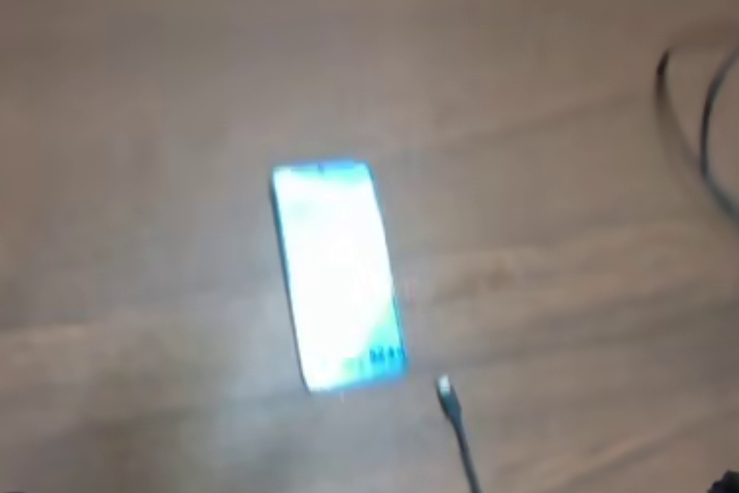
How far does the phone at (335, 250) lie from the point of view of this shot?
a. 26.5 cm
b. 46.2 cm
b
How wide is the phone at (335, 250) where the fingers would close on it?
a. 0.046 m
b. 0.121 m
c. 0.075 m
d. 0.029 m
c
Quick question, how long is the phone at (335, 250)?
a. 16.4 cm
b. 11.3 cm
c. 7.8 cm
a
